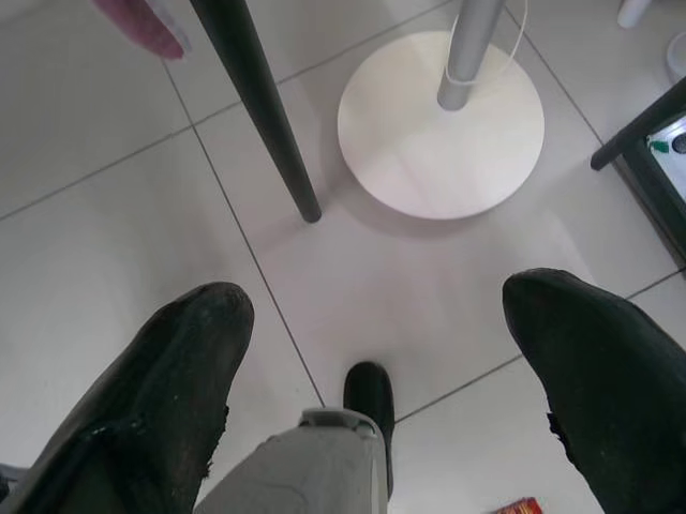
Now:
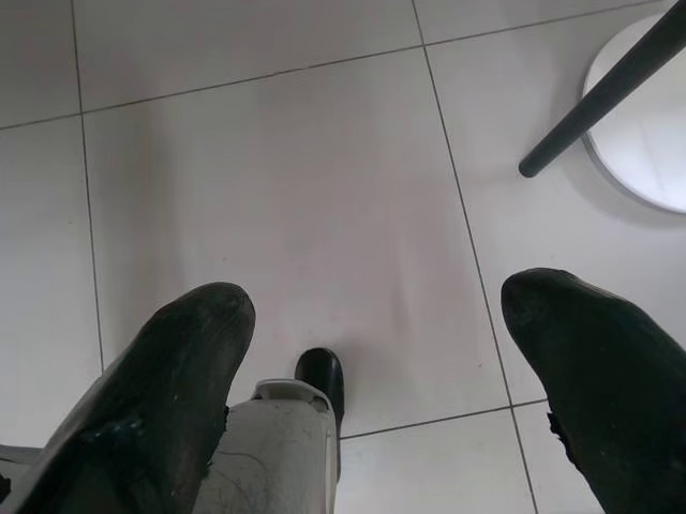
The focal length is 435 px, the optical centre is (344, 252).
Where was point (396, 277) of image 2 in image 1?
hidden
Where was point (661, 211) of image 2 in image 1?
[437, 221]
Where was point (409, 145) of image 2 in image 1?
[197, 225]
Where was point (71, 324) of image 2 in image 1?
out of view
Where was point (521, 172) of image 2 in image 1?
[305, 220]
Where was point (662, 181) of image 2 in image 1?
[423, 196]
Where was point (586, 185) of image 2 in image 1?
[367, 216]
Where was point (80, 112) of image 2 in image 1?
out of view
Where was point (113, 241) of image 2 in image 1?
out of view
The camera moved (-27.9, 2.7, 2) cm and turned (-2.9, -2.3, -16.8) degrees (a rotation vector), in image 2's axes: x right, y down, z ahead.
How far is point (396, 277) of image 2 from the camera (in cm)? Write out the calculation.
In image 1: hidden, so can't triangulate
Estimated depth ≈ 63.1 cm
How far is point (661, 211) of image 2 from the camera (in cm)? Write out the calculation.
In image 1: (437, 221)
Lens distortion: small
Without the rotation = (437, 221) rotated by (2.9, 2.3, 16.8) degrees = (464, 230)
Shift in x = 464 − 661 = -197 px
Pixels from centre = 464 − 344 = 120 px
Depth = (focal length × move right − pixels from centre × move ahead) ÷ shift = (435 × (-27.9) − 120 × 2) ÷ (-197) = (-12136.5 − 240) ÷ (-197) = -12376.5 ÷ (-197) = 62.8 cm
